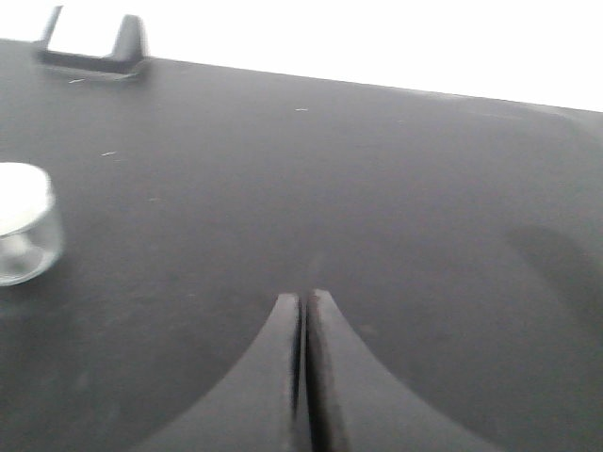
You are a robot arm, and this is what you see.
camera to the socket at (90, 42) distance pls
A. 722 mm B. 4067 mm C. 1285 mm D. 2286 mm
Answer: A. 722 mm
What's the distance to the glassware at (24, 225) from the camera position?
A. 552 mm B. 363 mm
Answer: B. 363 mm
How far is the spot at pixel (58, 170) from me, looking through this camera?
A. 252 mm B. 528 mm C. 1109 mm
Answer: B. 528 mm
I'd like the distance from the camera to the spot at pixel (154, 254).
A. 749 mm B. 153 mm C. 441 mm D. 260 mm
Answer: C. 441 mm
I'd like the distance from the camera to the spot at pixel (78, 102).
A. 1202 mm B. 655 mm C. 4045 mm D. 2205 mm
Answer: B. 655 mm
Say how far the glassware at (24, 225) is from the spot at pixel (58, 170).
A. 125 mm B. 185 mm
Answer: B. 185 mm
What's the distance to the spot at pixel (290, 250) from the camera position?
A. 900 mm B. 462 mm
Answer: B. 462 mm
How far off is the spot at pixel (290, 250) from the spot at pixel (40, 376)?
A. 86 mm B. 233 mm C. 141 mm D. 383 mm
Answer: B. 233 mm
